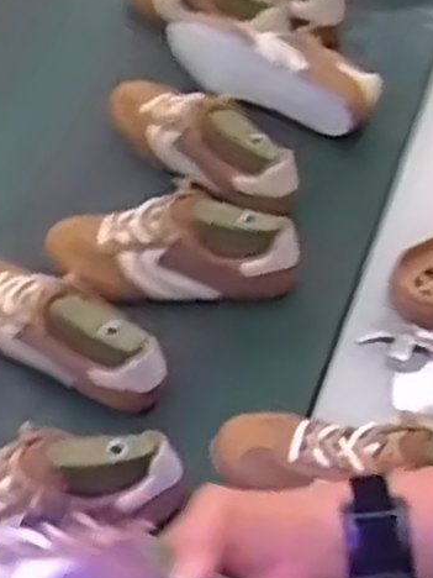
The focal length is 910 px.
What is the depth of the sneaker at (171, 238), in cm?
84.5
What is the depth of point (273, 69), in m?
0.963
